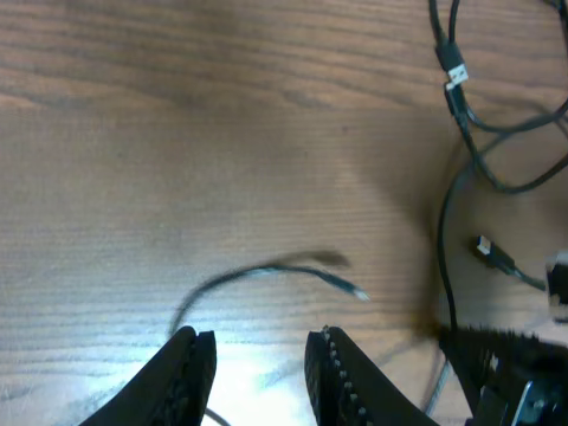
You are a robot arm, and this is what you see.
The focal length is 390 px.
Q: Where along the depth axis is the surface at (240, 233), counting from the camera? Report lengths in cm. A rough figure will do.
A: Approximately 28cm.
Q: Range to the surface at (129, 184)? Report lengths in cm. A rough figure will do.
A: The camera is 26cm from the surface at (129, 184).
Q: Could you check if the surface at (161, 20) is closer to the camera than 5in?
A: no
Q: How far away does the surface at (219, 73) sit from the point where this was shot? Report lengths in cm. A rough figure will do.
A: That's 28cm.
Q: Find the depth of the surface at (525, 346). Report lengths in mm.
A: Estimated at 245mm.
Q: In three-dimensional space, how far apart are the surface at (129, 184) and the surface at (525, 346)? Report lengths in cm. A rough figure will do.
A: Looks like 27cm.
